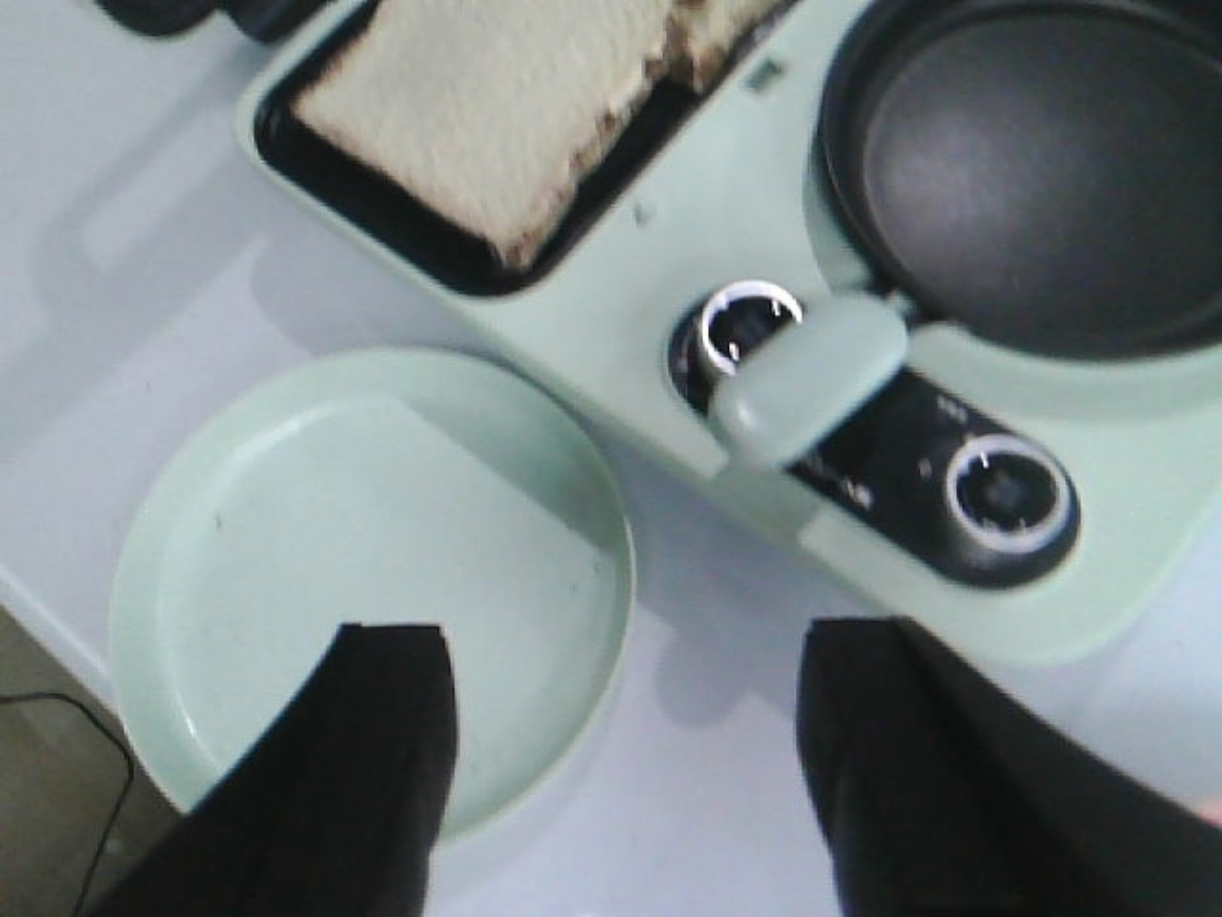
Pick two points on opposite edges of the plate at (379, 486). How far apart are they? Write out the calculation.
Real span ≈ 18.3 cm
Opposite edges: (120, 557), (626, 617)
Span in pixels = √((626 − 120)² + (617 − 557)²) = 510 px
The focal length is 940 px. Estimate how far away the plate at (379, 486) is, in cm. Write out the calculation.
Distance from the camera = focal length × real span / span in pixels = 940 × 18.3 / 510 = 33.7 cm
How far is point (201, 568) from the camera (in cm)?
35.2
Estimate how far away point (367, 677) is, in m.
0.099
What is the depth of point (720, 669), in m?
0.325
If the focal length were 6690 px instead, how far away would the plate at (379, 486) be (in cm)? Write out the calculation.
Distance from the camera = focal length × real span / span in pixels = 6690 × 18.3 / 510 = 240.1 cm
